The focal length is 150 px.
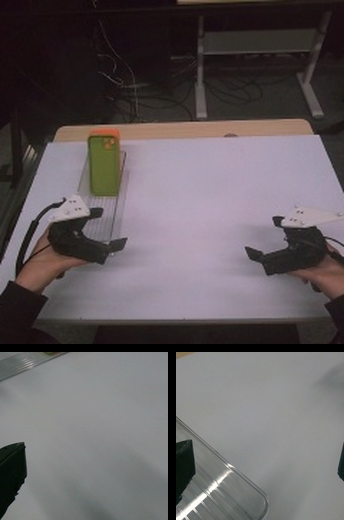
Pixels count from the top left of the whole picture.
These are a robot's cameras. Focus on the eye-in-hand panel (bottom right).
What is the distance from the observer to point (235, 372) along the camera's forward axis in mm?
339

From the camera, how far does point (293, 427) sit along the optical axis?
25.1cm

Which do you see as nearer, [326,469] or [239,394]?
[326,469]

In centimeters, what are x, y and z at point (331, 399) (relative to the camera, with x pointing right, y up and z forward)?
(14.2, 7.4, 31.1)

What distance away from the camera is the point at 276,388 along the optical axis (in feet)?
1.036

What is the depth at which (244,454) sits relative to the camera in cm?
20.8

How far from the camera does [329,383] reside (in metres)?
0.350

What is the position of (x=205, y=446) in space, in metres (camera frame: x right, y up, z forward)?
(-0.077, -0.014, 0.208)

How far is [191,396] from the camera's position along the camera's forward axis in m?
0.272

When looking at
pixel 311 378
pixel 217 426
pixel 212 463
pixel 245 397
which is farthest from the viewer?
pixel 311 378

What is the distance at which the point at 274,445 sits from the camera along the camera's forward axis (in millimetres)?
223

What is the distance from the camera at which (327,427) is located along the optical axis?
26.0cm

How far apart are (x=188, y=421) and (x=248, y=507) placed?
157 mm

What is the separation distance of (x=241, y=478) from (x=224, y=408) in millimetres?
131

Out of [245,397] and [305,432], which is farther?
[245,397]

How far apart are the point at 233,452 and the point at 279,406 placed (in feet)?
0.418

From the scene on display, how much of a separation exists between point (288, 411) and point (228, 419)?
0.349ft

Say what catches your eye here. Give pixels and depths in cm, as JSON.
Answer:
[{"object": "tray", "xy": [236, 472], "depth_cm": 18.9}]
